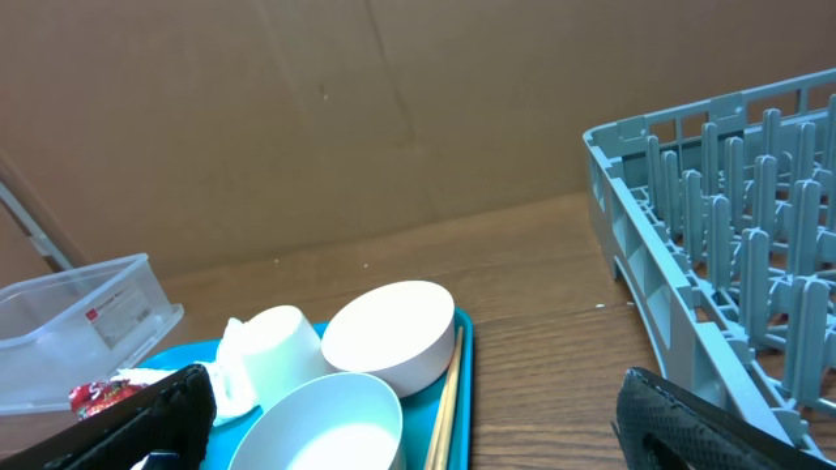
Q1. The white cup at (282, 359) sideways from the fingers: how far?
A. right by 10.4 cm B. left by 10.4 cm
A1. B

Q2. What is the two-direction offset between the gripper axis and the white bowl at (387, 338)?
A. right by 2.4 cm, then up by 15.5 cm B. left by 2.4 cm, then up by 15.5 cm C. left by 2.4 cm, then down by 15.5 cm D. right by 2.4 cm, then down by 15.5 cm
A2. C

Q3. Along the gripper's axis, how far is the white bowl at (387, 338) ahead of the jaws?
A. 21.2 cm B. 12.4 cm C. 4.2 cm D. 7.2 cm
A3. A

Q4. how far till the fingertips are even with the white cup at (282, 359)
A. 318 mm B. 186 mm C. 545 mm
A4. B

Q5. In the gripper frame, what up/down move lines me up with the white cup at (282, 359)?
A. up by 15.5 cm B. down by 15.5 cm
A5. B

